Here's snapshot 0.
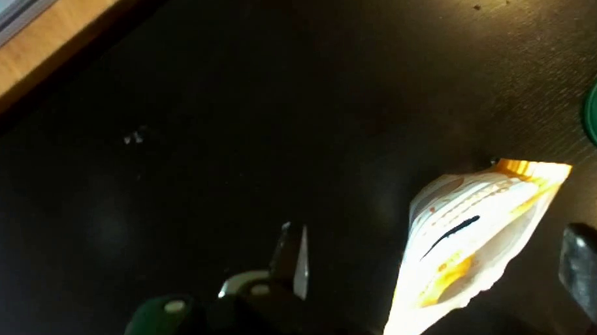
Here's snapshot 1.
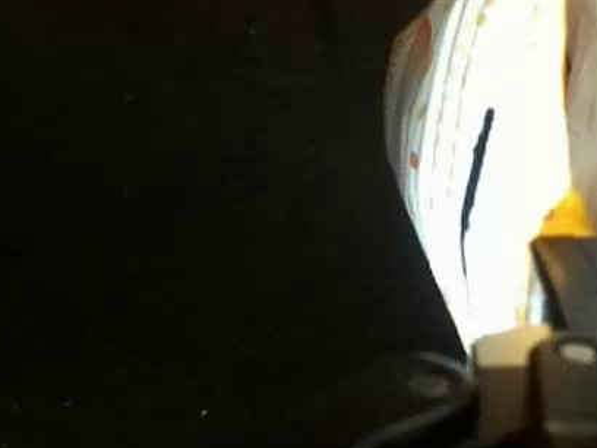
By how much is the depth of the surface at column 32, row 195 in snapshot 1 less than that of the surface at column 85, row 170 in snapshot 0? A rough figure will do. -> 11 cm.
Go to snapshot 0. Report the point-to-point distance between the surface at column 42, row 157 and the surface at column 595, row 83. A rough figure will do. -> Approximately 50 cm.
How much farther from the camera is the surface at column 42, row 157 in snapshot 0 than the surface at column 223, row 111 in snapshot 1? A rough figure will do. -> 13 cm.
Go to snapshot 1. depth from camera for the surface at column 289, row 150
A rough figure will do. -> Approximately 35 cm.
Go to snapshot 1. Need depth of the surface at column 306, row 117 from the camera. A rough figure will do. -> Approximately 35 cm.
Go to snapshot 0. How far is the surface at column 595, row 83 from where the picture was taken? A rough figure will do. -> Approximately 38 cm.
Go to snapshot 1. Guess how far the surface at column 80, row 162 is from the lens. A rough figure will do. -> Approximately 36 cm.
